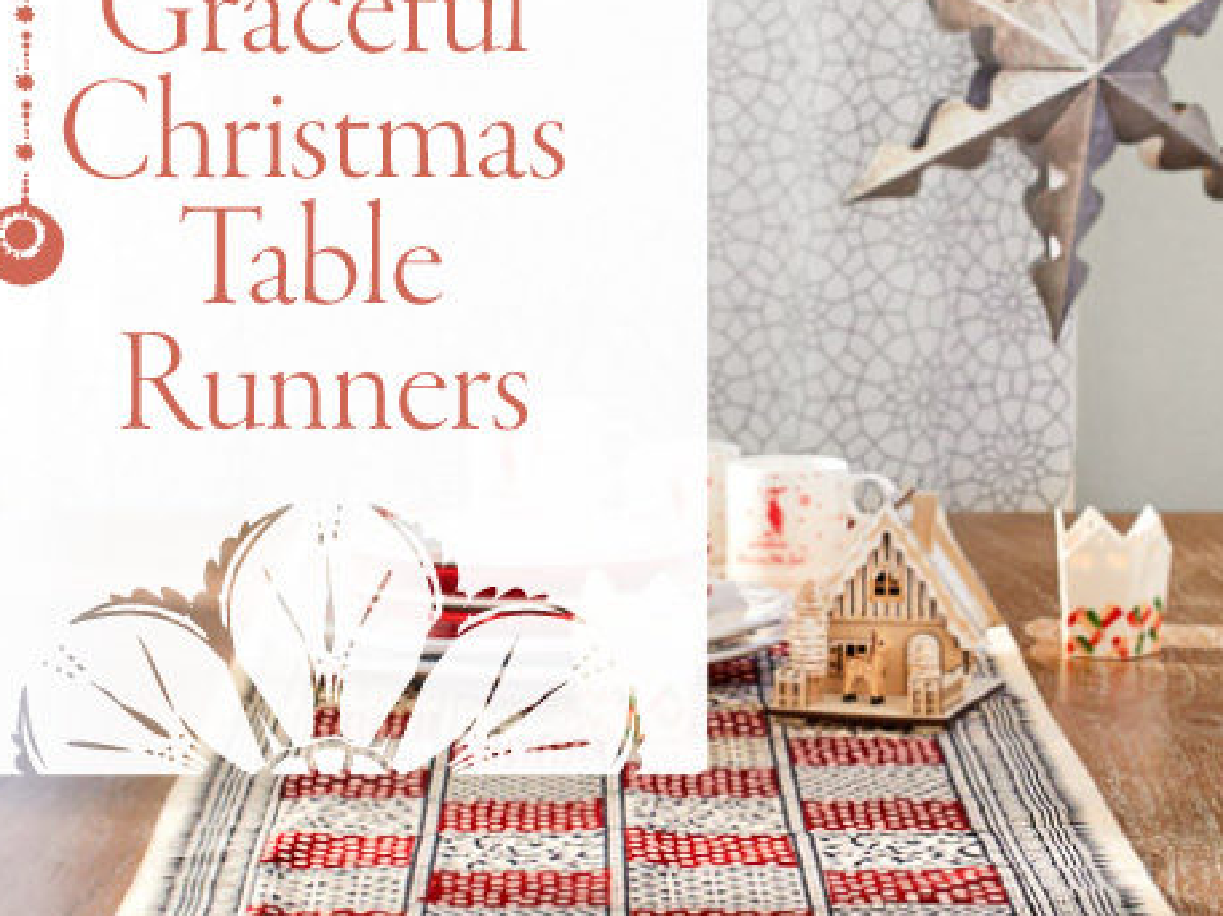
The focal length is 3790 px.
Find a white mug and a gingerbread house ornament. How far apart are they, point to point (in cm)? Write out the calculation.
White mug: at (796, 515), depth ≈ 223.6 cm
Gingerbread house ornament: at (887, 625), depth ≈ 197.6 cm
Gap in the image plane ≈ 9.7 cm
Depth gap = 223.6 - 197.6 = 26.0 cm
Total distance = √(gap in the image plane² + depth gap²) = √(9.7² + 26.0²) = 27.8 cm
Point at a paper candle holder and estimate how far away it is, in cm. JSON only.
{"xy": [1111, 585], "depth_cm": 211.6}
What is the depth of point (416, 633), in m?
2.031
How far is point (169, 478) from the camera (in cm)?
289.4
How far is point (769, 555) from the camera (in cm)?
225.4
